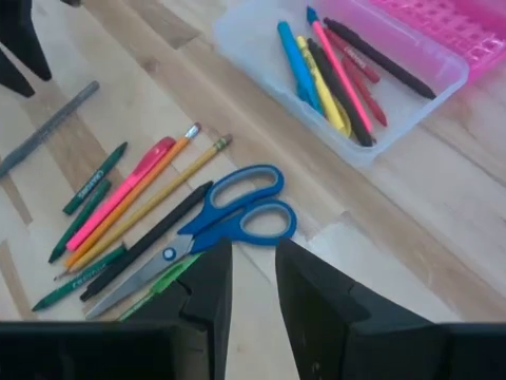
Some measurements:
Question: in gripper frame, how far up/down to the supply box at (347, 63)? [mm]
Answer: It's 56 mm up.

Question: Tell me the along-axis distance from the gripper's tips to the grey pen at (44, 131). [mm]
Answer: The grey pen at (44, 131) is 265 mm ahead.

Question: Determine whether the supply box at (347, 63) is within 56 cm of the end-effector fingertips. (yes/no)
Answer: Yes

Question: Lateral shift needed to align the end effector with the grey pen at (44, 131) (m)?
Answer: Maybe 0.199 m to the left.

